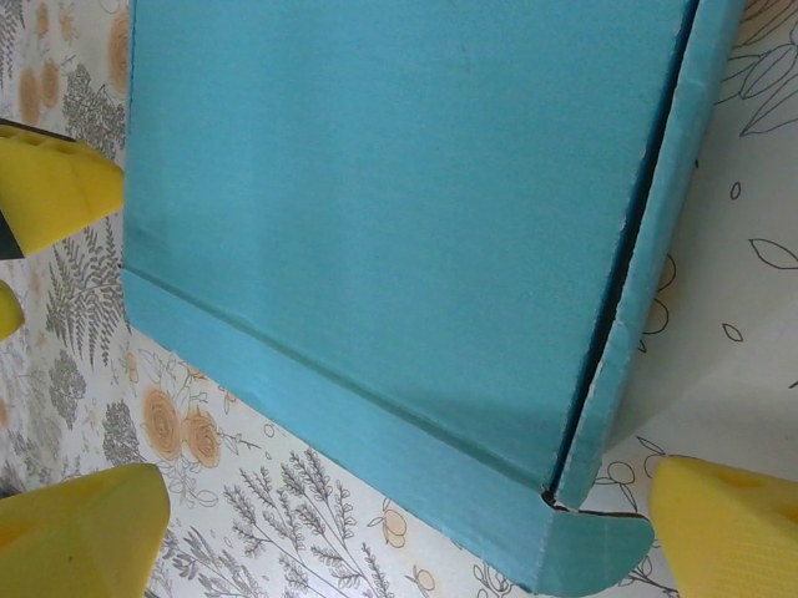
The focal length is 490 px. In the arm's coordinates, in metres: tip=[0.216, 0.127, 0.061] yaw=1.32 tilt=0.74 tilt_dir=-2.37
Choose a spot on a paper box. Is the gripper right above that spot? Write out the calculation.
Paper box: pixel (403, 208)
Going straight down, the gripper lands at: (471, 445)
Offset right in the image: about -0.017 m
Offset up in the image: about 0.054 m
Image right, in the arm's axes = (cos(yaw), sin(yaw)) = (cos(1.32), sin(1.32)) = (0.248, 0.969)
Image up, in the arm's axes = (-sin(yaw), cos(yaw)) = (-0.969, 0.248)
Move = offset right * image right + offset up * image up = -0.017 * (0.248, 0.969) + 0.054 * (-0.969, 0.248) = (-0.057, -0.003) m
Target = tip + move = (0.216, 0.127) + (-0.057, -0.003) = (0.159, 0.124) m
Length of the move = sqrt((-0.057)^2 + (-0.003)^2) = 0.057 m
Lined up (within 0.02 m)? 0.057 >= 0.02, so no
